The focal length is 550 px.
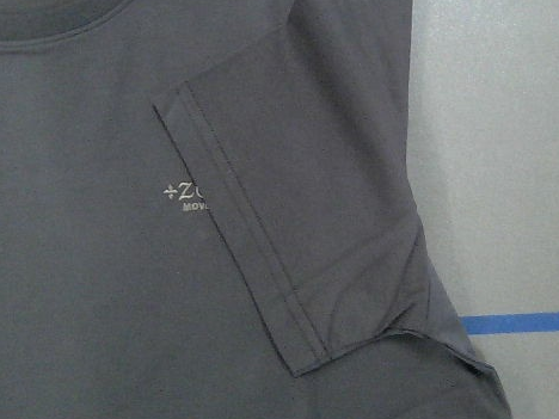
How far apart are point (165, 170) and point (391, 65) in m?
0.141

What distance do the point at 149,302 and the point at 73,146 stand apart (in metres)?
0.101

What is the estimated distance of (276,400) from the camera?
0.999 feet

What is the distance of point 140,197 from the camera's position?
0.318m

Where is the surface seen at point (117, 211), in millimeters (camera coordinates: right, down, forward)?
(-92, 1, 320)

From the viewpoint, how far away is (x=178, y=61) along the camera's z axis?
319 mm

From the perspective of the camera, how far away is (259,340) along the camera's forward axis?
1.006 ft

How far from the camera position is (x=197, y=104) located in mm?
316

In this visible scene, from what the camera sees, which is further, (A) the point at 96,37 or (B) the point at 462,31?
(A) the point at 96,37

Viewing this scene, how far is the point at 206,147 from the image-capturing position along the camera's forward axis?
1.028ft

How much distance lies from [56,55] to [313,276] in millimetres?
199

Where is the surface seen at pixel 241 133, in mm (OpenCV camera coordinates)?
(-21, -43, 311)

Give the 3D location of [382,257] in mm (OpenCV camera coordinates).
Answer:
(56, 26, 296)

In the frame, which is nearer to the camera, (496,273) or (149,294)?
(496,273)

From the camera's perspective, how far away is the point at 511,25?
297 millimetres

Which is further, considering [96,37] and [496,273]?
[96,37]

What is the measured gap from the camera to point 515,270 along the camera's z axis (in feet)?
0.961

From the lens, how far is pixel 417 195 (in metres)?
0.301

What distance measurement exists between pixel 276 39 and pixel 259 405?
204 millimetres

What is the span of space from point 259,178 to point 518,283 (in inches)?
5.96

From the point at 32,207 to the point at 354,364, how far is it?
0.203 meters
